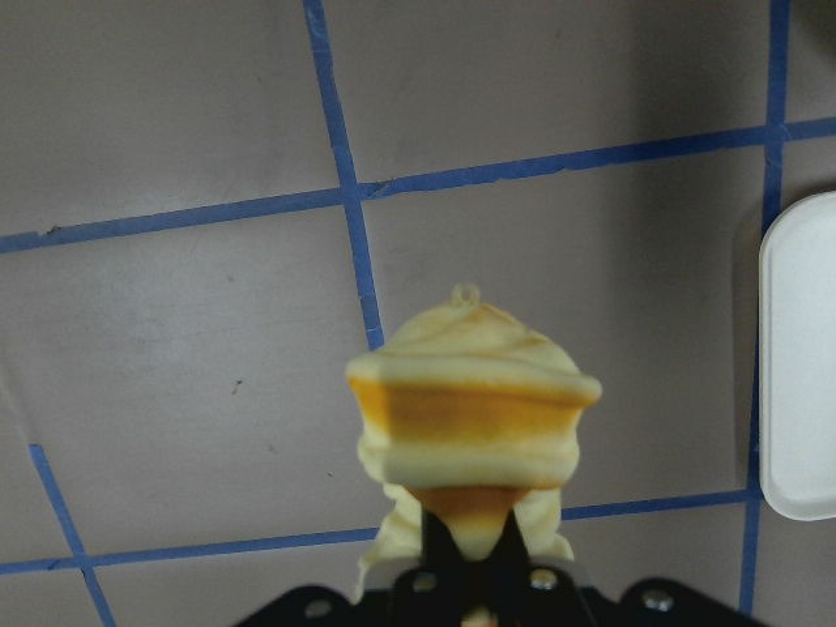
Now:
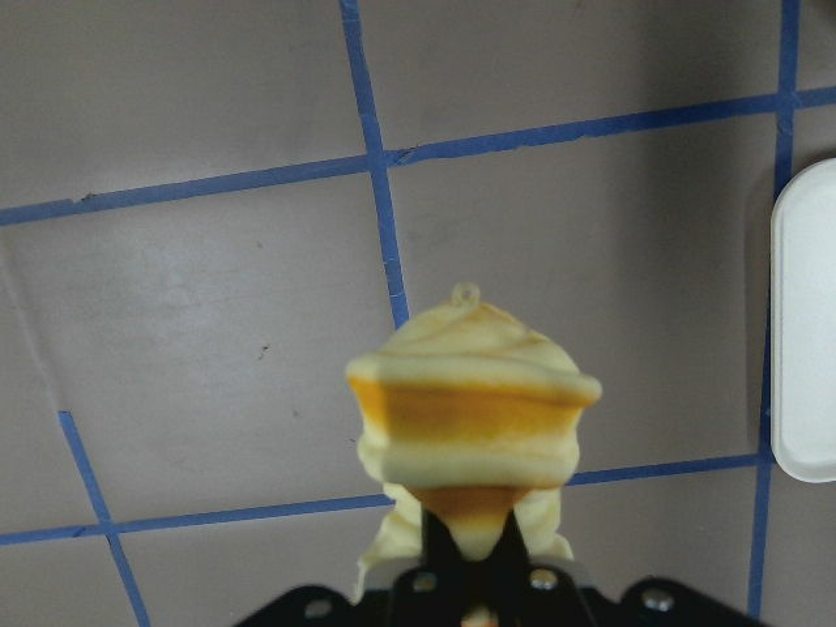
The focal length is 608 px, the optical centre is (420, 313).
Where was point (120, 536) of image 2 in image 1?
[95, 569]
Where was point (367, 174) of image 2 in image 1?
[341, 207]
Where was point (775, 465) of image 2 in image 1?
[763, 501]
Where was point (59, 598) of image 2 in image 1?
out of view
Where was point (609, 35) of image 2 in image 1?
[590, 66]
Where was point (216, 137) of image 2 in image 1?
[184, 170]
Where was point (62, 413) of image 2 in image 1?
[32, 446]
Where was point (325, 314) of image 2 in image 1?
[300, 348]
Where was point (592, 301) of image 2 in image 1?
[574, 336]
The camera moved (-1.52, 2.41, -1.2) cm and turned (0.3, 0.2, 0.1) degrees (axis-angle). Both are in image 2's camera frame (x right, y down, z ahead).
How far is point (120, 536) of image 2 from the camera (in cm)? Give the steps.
Same point in image 1: (95, 569)
Lens distortion: small
Corrected for the turn = (95, 569) rotated by (-0.3, -0.2, -0.1) degrees = (92, 574)
Disparity in y = 574 - 536 = 38 px
Pixels from centre = 574 - 313 = 261 px
Depth = (focal length * move down - pixels from centre * move ahead) / disparity = (608 * 2.41 - 261 * (-1.2)) / 38 = (1465.28 - (-313.2)) / 38 = 1778.48 / 38 = 46.8 cm
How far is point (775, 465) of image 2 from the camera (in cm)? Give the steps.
Same point in image 1: (763, 501)
Lens distortion: small
Corrected for the turn = (763, 501) rotated by (-0.3, -0.2, -0.1) degrees = (761, 504)
Disparity in y = 504 - 465 = 39 px
Pixels from centre = 504 - 313 = 191 px
Depth = (focal length * move down - pixels from centre * move ahead) / disparity = (608 * 2.41 - 191 * (-1.2)) / 39 = (1465.28 - (-229.2)) / 39 = 1694.48 / 39 = 43.4 cm
